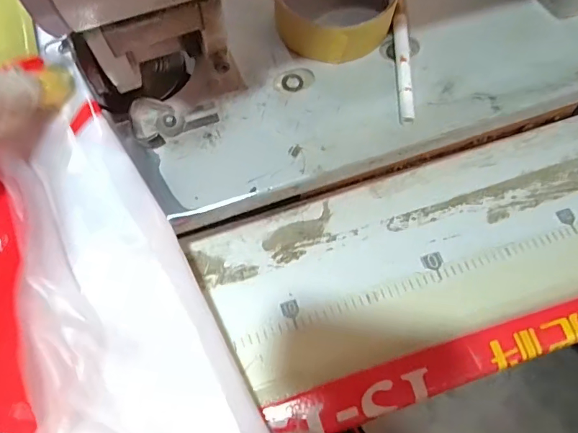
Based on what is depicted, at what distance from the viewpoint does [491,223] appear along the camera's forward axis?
0.32 meters

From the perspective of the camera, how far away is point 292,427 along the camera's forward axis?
26.8 cm

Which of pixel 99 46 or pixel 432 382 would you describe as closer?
pixel 99 46

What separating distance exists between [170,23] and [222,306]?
17.2 cm

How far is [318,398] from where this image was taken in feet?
0.90

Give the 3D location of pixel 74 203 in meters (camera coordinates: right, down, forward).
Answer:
(-0.125, -0.008, 0.258)

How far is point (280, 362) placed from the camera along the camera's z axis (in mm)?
283

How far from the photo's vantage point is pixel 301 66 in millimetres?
299

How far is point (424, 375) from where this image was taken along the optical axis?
278 millimetres

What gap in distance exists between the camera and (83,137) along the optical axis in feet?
0.90

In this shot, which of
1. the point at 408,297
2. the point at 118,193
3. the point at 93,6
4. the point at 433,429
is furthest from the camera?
the point at 433,429

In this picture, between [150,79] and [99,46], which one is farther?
[150,79]

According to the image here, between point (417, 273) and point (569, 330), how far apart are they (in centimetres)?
9.7

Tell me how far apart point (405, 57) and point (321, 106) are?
0.06m

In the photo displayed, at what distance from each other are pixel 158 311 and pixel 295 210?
0.12 metres

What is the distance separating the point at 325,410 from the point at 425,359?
0.223 ft

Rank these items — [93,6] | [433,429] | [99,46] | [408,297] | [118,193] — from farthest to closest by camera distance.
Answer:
[433,429], [408,297], [118,193], [99,46], [93,6]

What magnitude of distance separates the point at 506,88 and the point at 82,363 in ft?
0.99

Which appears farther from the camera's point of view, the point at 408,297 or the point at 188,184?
the point at 408,297

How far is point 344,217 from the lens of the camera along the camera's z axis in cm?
31.8

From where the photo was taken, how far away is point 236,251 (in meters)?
0.31

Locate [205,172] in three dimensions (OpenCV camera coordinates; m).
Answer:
(-0.051, -0.027, 0.272)

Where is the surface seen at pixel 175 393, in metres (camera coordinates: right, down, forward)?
(-0.063, 0.099, 0.253)
